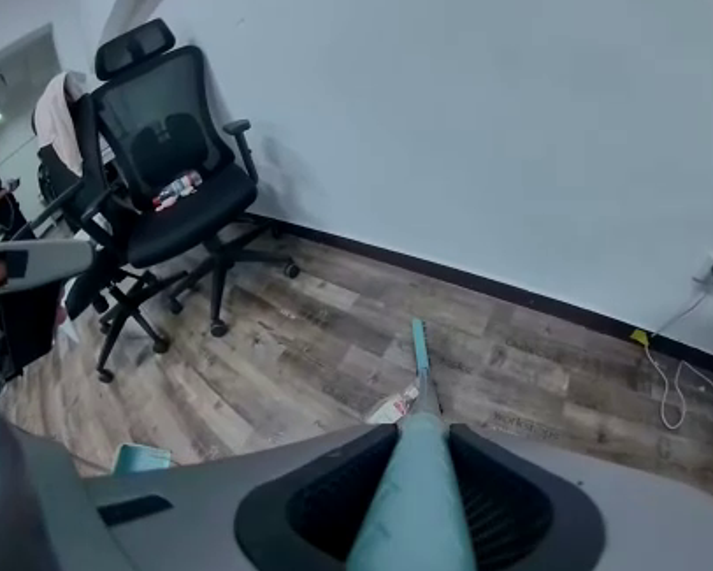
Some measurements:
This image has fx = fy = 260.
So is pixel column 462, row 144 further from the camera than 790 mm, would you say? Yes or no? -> no
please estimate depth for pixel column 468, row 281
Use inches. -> roughly 36.2 in
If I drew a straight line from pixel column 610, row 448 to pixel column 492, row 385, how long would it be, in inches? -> roughly 15.7 in
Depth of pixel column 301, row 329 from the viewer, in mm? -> roughly 1004 mm
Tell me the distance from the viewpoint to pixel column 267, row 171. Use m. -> roughly 1.214 m
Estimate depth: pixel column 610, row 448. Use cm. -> roughly 43.4 cm
